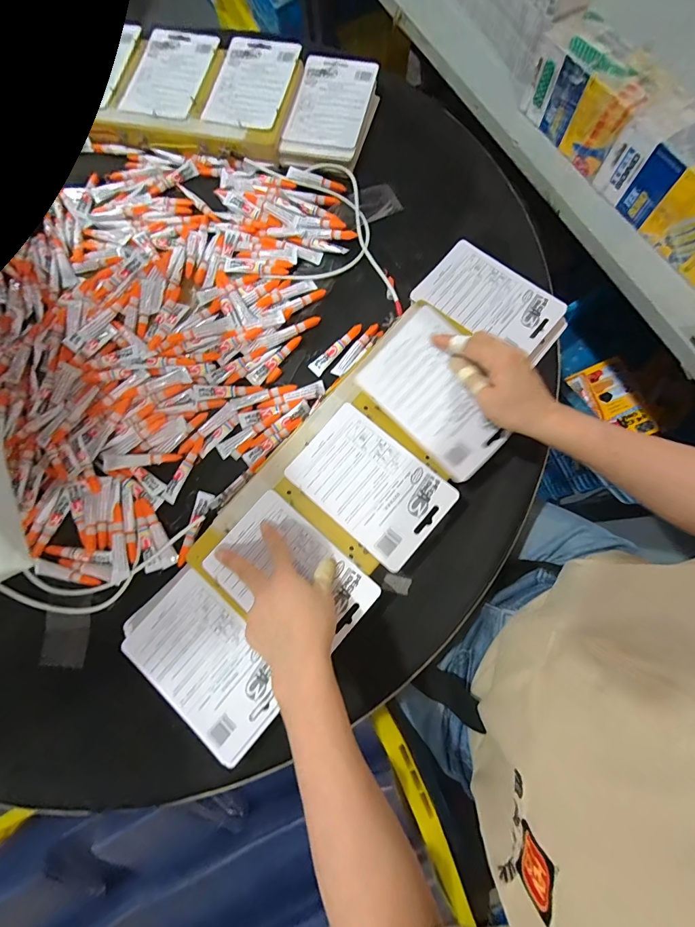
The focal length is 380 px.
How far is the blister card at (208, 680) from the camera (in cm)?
40.0
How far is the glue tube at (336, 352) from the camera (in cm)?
50.0
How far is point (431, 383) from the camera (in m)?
0.407
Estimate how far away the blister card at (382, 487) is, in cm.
42.2
